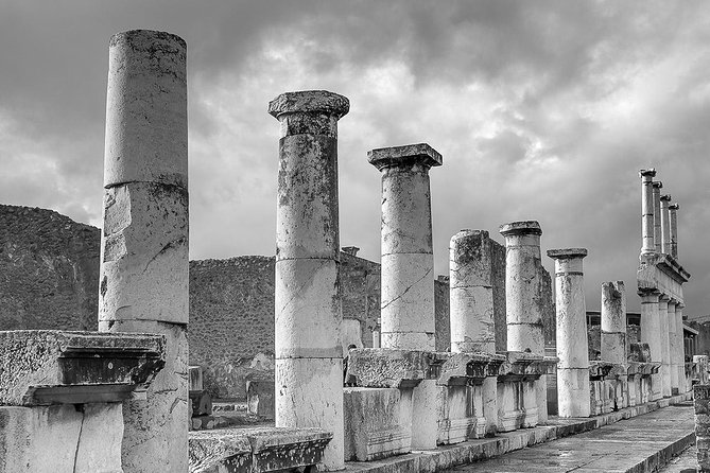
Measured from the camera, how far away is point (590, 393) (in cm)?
1705

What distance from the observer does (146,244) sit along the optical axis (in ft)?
18.7

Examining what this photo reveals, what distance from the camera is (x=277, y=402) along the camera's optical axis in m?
8.06

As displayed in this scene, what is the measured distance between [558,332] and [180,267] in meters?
12.4

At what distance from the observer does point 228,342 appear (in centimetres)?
2770

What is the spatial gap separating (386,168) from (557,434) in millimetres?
5650

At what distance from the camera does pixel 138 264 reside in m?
5.67

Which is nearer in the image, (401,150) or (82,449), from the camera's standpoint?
(82,449)

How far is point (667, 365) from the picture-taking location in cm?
2572

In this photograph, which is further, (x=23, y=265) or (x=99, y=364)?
(x=23, y=265)

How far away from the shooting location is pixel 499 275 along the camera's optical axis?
3097cm

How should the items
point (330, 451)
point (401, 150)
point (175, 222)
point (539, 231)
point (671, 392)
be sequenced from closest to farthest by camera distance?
1. point (175, 222)
2. point (330, 451)
3. point (401, 150)
4. point (539, 231)
5. point (671, 392)

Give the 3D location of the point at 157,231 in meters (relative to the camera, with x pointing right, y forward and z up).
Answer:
(-1.25, 5.75, 0.03)

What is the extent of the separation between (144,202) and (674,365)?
24937 mm

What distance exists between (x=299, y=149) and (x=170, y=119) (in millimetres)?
2309

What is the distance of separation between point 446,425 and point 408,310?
1509mm

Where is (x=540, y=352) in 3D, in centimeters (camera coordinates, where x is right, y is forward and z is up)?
(309, 1511, -193)

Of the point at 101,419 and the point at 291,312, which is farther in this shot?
the point at 291,312

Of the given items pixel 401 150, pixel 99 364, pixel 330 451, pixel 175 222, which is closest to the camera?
pixel 99 364

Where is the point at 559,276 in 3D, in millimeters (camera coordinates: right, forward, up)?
(3902, 17297, -758)

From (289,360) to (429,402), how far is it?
7.97ft

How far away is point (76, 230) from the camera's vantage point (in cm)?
2311

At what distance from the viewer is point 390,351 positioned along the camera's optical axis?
379 inches
